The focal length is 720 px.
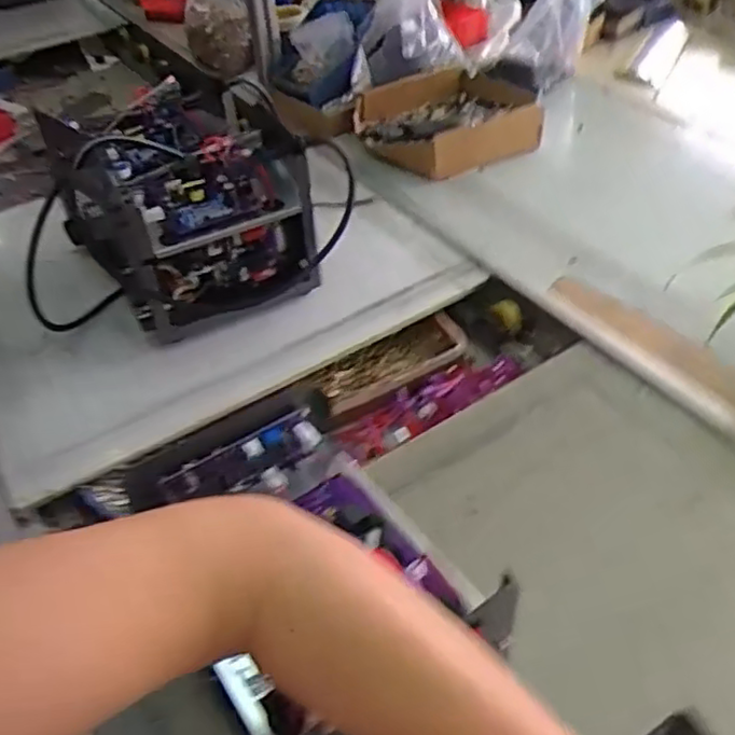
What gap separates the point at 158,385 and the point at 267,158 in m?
0.304

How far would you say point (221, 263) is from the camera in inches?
33.06

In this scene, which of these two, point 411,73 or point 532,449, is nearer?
point 532,449

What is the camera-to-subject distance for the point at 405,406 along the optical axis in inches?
33.20

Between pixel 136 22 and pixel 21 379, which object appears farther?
pixel 136 22

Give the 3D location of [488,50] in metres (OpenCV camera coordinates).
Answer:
(0.229, -0.599, 1.364)

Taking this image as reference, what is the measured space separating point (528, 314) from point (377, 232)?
26.4 cm

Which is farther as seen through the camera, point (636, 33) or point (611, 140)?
point (636, 33)

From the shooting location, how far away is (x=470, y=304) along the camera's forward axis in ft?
3.029

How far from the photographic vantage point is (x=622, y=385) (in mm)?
755

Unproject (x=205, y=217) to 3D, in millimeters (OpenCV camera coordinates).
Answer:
(-178, -165, 794)

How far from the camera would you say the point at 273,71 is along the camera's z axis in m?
1.357

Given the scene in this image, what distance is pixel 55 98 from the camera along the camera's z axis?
169.5 centimetres

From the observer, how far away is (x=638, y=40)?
1.649 meters

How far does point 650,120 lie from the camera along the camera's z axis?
1.258 metres

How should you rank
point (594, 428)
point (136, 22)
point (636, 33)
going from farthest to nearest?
point (136, 22)
point (636, 33)
point (594, 428)

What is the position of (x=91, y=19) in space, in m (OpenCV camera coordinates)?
(-0.774, -0.973, 2.024)

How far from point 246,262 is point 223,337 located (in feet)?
0.305

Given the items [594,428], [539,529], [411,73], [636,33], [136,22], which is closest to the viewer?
[539,529]

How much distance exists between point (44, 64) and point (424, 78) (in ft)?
3.654

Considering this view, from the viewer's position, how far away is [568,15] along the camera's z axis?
1.312 metres

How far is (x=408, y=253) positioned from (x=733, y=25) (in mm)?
1302

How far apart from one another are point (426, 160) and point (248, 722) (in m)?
0.891
